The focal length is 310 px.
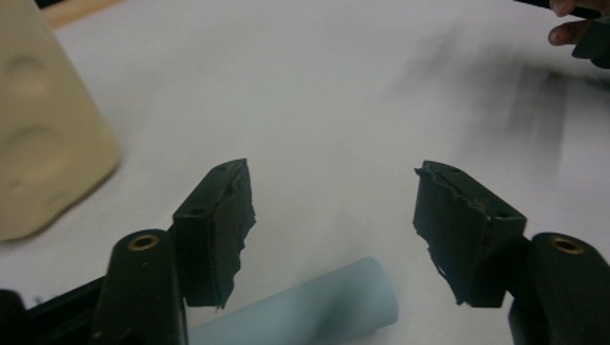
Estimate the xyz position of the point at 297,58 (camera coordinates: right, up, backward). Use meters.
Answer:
(-0.008, 0.107, -0.291)

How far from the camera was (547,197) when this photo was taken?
0.20m

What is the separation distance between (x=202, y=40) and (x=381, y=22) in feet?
0.63

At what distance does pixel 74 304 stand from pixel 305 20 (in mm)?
338

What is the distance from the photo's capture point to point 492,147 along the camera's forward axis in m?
0.23

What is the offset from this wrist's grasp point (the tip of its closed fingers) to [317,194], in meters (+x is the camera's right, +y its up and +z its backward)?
(-0.002, -0.006, -0.084)

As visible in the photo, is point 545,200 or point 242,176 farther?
point 545,200

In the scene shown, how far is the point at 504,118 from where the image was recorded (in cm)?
24.9

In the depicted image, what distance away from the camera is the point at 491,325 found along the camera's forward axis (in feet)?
0.51

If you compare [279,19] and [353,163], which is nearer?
[353,163]

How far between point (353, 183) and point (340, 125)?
5.4 centimetres

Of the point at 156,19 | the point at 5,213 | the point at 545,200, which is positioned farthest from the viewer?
the point at 156,19

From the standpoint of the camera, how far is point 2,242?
169mm

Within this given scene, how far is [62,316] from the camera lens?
0.06m

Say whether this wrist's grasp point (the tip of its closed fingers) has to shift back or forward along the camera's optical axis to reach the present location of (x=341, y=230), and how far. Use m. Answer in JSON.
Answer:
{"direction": "forward", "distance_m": 0.069}

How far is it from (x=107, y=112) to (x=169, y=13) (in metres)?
0.16

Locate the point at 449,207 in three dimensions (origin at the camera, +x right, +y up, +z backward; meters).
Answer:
(0.038, -0.009, -0.082)

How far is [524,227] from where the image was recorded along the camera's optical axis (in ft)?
0.22

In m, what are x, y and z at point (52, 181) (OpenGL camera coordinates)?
(-0.131, -0.005, -0.161)

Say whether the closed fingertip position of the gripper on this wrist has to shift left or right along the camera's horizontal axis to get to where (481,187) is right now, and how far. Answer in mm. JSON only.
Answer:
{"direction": "right", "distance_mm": 37}

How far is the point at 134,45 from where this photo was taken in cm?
29.5

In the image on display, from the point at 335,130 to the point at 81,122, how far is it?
0.518 feet

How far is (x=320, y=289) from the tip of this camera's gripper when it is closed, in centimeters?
5.0

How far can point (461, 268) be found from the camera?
0.258ft

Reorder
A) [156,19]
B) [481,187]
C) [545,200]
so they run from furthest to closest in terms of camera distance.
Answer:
1. [156,19]
2. [545,200]
3. [481,187]

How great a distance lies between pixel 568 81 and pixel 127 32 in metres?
0.42

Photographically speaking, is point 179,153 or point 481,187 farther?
point 179,153
